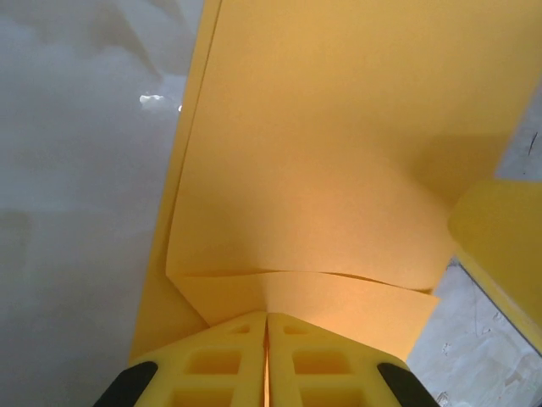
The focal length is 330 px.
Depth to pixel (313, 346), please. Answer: That's 7.1 centimetres.
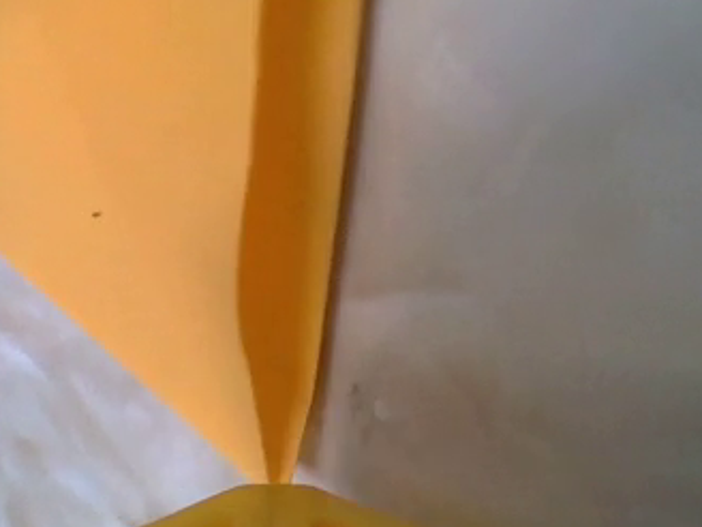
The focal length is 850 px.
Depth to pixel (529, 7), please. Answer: That's 6.3 centimetres.
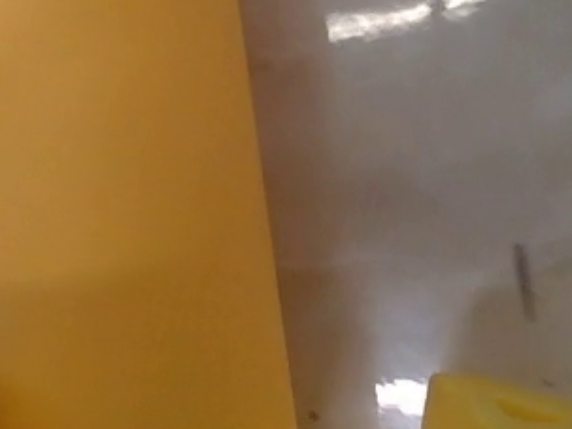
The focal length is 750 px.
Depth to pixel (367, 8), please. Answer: That's 9.4 centimetres.
